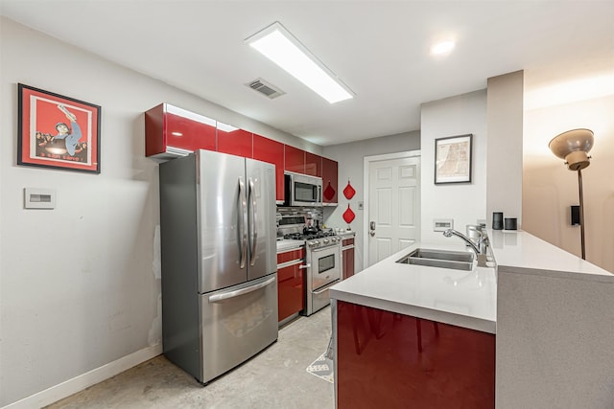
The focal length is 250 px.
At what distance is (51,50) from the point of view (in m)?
1.72

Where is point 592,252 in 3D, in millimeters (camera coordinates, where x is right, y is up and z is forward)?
(3070, -516, 2727)

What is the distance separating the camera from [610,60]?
204 cm

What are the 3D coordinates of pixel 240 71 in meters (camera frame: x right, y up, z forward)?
(-0.56, 1.12, 2.13)

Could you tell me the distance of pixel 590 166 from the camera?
271 cm

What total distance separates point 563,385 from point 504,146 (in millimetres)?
2157

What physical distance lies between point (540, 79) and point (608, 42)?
53 cm

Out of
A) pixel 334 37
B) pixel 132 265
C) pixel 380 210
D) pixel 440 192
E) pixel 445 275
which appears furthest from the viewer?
pixel 380 210

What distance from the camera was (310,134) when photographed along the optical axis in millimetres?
4016

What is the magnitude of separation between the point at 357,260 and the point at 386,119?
7.38ft

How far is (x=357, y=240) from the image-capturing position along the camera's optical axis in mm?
4262

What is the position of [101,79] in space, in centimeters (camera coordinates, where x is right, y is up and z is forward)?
(-159, 97, 196)

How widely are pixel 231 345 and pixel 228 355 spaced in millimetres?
77

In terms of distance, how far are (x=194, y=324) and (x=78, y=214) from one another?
3.81 ft

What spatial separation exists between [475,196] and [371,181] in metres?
1.77

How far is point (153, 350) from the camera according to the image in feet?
7.27

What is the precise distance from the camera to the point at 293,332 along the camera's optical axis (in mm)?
2670

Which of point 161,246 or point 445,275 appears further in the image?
point 161,246

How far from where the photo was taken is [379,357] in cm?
106

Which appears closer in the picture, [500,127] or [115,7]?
[115,7]

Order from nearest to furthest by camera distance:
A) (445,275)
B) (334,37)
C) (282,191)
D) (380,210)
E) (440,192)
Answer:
(445,275)
(334,37)
(440,192)
(282,191)
(380,210)

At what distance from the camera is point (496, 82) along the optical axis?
89.4 inches
